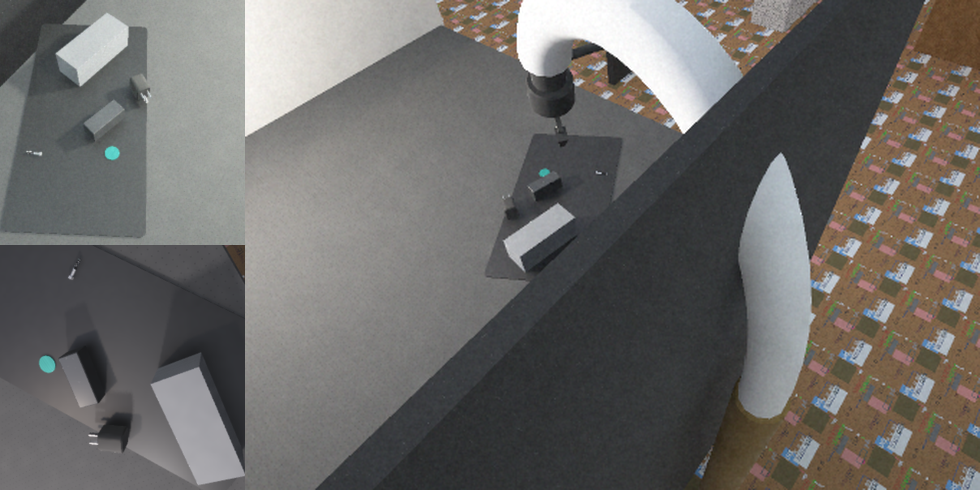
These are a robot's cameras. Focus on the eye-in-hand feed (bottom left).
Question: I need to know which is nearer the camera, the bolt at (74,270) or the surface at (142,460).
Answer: The bolt at (74,270)

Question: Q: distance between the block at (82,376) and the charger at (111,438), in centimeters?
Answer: 9.1 cm

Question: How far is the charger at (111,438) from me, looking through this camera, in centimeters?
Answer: 42.6 cm

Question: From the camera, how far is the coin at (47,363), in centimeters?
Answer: 45.1 cm

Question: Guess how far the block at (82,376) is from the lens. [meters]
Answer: 0.410 m

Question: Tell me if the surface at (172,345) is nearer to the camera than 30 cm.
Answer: No

